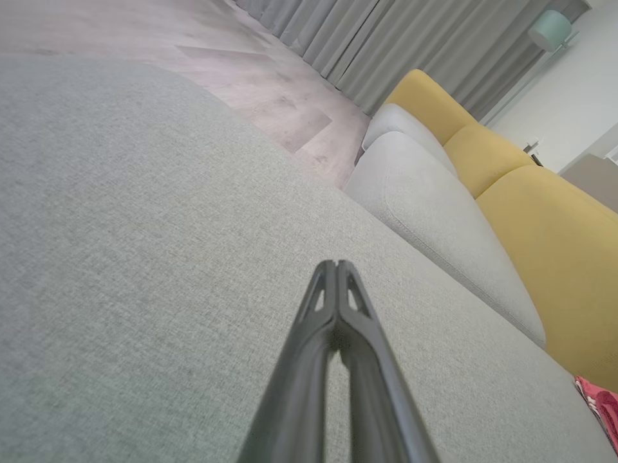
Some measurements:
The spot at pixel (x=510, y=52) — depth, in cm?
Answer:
Roughly 292.9 centimeters.
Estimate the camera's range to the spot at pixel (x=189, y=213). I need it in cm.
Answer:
22.1 centimeters.
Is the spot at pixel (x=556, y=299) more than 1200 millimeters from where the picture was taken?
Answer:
No.
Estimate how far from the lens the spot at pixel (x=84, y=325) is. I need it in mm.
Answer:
The camera is 141 millimeters from the spot at pixel (x=84, y=325).
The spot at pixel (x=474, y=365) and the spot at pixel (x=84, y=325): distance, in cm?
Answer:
They're about 30.8 centimeters apart.
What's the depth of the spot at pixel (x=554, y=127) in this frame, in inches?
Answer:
Somewhere near 76.0 inches.
